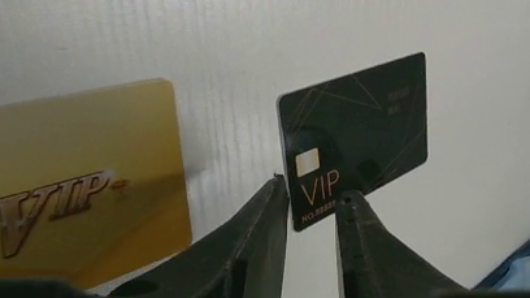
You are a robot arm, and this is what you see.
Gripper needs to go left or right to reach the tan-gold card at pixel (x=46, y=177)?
left
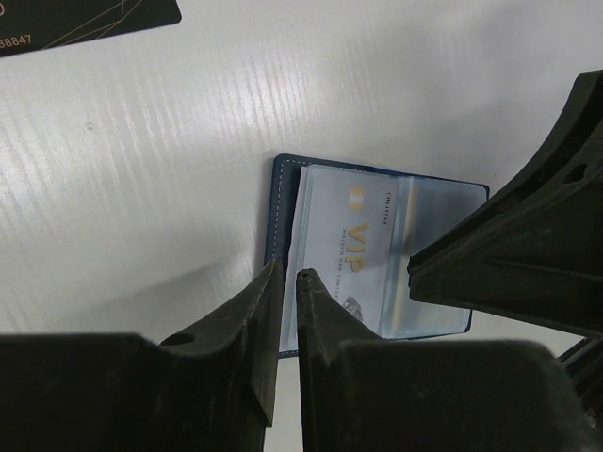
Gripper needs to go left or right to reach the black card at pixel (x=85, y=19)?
left
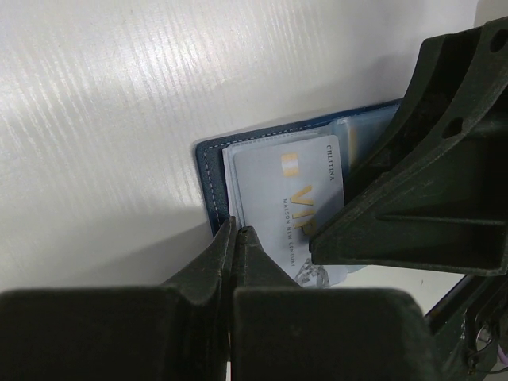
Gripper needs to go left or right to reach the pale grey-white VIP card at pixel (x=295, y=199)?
right
